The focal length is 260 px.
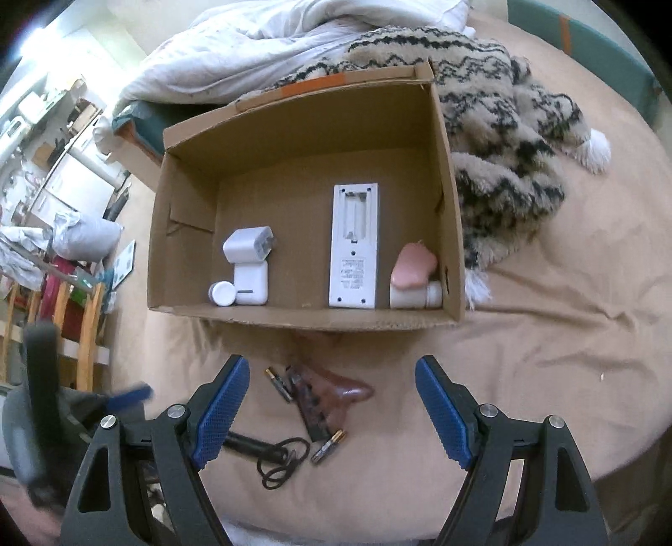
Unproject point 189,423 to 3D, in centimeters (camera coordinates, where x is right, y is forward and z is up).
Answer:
(-4.7, 6.6, -4.3)

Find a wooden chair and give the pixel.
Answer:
(84, 336)

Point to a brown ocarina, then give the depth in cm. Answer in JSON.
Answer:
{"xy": [332, 391], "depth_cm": 23.0}

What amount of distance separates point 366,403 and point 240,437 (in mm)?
140

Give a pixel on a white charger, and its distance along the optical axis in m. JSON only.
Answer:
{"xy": [248, 257], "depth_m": 0.261}

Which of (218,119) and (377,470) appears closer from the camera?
(377,470)

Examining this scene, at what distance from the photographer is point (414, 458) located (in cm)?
18.8

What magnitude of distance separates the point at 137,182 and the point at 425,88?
255.3 cm

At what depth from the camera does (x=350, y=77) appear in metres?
0.275

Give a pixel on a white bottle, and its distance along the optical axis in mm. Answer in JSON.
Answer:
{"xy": [409, 298], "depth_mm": 221}

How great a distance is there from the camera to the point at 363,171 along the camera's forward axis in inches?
10.13

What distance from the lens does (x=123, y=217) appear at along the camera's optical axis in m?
1.516

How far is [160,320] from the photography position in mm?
327

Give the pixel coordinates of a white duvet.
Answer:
(273, 42)

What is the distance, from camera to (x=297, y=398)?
0.233 metres

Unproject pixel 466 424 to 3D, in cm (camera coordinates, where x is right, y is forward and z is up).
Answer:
(4.1, 6.5, -4.2)

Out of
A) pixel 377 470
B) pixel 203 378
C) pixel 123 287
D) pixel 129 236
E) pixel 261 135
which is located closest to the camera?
pixel 377 470

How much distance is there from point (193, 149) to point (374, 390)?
0.316 metres

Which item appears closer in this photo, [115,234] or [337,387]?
[337,387]

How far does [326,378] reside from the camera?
236 millimetres

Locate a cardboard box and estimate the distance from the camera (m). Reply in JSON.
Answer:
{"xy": [189, 202], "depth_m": 0.266}

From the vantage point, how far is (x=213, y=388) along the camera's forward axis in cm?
8.6

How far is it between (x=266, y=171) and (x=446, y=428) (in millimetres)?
320
